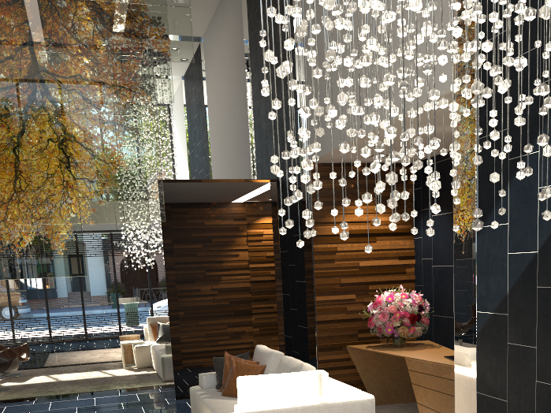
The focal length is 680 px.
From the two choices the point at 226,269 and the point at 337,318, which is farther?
the point at 226,269

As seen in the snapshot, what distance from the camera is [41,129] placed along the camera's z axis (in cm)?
774

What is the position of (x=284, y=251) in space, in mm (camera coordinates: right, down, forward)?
(122, 580, 9036)

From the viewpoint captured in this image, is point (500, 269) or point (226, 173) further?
point (226, 173)

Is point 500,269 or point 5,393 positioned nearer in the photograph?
point 500,269

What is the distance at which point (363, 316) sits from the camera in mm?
8005

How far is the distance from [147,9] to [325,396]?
16.5 ft

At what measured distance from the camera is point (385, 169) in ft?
11.7

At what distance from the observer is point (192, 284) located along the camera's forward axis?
1183cm

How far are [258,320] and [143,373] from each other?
3722mm

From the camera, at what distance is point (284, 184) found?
8.96 meters

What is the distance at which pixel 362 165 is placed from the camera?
8.17 meters

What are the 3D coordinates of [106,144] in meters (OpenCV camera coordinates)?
(-1.82, -0.62, 7.90)

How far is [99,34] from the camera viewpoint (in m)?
8.01

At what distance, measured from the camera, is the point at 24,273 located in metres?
7.53

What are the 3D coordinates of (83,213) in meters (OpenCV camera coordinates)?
(-2.09, 0.09, 7.76)

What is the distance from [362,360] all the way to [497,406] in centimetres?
346

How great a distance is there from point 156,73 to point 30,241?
271 cm

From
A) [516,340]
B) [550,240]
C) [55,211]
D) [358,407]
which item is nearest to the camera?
[550,240]

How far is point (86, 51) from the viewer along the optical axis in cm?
796

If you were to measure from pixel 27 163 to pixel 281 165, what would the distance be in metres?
3.02

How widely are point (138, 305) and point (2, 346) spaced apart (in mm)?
1672

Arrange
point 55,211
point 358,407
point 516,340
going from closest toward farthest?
point 516,340 < point 358,407 < point 55,211
